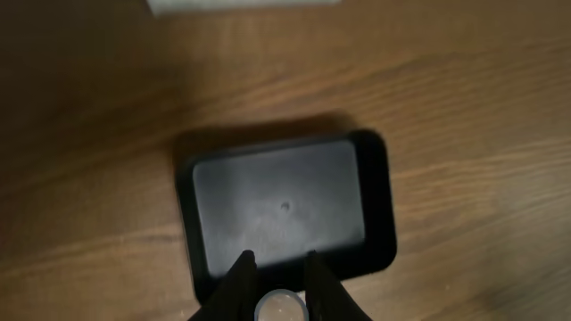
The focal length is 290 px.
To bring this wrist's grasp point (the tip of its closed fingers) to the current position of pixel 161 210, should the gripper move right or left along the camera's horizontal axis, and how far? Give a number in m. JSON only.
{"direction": "left", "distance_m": 0.106}

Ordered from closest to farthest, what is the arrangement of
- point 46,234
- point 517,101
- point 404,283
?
point 46,234
point 404,283
point 517,101

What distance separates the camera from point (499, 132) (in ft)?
1.12

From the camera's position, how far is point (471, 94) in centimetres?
33.2

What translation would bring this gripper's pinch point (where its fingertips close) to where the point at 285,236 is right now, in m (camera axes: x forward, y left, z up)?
(0.187, -0.006, -0.038)

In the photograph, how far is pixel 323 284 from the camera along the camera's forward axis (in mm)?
73

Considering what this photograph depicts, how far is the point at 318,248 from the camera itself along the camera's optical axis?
292mm

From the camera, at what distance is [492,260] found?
13.60 inches

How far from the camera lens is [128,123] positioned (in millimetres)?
252

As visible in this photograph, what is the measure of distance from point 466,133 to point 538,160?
115 mm

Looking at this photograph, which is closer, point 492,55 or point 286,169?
point 286,169

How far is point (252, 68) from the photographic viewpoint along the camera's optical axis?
27.5 cm

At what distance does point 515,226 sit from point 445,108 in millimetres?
175

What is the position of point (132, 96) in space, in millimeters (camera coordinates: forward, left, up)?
(252, 129, 57)

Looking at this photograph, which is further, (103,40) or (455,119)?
(455,119)

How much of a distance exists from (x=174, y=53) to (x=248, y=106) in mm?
81

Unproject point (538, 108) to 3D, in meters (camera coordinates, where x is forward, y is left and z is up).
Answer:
(0.355, -0.321, 0.066)

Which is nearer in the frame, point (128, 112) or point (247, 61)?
point (128, 112)

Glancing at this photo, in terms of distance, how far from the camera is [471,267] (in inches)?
13.34

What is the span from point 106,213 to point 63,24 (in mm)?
163

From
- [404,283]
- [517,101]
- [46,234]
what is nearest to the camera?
[46,234]

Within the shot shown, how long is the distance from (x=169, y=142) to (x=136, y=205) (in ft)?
0.21

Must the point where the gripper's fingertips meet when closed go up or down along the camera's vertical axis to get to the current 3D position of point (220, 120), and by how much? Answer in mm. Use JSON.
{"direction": "up", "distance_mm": 73}

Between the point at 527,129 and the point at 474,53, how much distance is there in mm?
120

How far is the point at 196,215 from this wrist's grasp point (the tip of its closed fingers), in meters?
0.18

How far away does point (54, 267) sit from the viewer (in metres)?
0.24

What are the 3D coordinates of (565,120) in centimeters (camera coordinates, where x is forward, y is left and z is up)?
(36.5, -36.4, 5.1)
